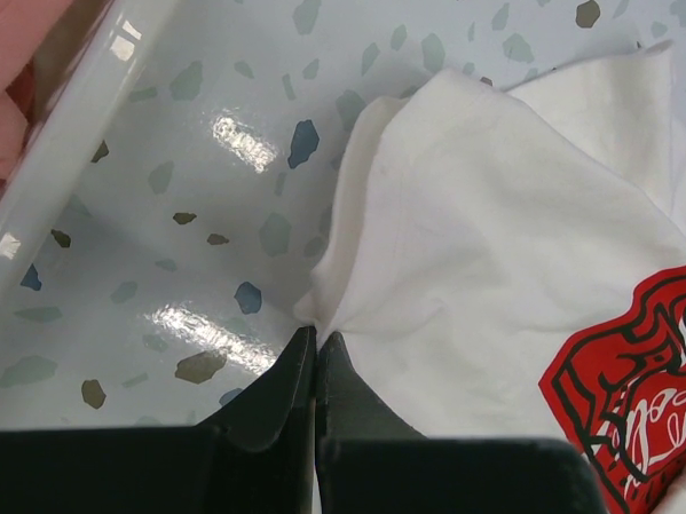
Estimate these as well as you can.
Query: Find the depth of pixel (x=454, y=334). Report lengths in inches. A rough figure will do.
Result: about 10 in
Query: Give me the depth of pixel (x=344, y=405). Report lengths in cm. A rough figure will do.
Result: about 8 cm
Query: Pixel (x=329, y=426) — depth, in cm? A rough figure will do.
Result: about 7 cm
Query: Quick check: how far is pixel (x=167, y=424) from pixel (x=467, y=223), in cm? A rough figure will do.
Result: about 17 cm
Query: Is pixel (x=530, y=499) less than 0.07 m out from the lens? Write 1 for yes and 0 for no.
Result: 1
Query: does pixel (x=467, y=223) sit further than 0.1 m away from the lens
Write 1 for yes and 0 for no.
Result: 1
